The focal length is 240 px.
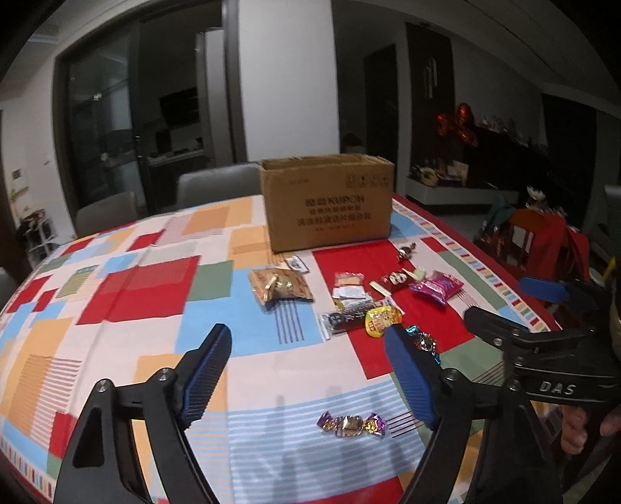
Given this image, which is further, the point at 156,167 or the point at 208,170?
the point at 156,167

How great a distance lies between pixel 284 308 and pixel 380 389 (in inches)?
6.46

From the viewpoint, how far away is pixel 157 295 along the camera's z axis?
1.136 feet

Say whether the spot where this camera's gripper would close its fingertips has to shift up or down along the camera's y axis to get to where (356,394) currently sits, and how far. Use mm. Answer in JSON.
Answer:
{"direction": "down", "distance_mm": 93}

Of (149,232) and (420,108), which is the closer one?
(149,232)

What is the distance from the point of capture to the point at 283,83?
1147 millimetres

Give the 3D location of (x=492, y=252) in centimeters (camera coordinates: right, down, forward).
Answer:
(53.3, -3.1, 53.7)

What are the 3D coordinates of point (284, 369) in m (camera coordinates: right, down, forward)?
(-0.025, 0.112, 0.235)

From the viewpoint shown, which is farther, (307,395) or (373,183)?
(373,183)

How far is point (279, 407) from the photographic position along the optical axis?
0.198m

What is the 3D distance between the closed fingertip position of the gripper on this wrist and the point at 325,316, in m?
0.167

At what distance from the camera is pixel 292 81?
1.149 metres

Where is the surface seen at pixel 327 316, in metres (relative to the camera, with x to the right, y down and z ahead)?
(0.024, 0.063, 0.284)

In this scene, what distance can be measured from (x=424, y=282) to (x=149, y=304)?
0.427 metres

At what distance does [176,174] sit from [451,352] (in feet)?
12.323

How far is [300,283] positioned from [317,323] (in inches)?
2.69

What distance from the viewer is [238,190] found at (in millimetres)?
799

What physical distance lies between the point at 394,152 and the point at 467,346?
2998 mm

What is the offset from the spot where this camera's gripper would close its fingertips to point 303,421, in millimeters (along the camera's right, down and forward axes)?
(-4, 110, 55)

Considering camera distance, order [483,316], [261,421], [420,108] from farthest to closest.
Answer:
[420,108] > [261,421] > [483,316]

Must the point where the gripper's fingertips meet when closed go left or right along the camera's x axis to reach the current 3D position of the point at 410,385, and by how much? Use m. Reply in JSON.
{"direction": "right", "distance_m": 0.042}

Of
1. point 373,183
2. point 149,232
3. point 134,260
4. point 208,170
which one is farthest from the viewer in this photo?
point 208,170

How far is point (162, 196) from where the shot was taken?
3062 mm

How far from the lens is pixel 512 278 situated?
0.320 metres

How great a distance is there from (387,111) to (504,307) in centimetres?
313.2

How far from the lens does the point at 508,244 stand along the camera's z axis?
0.525m

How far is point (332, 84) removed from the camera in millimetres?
1198
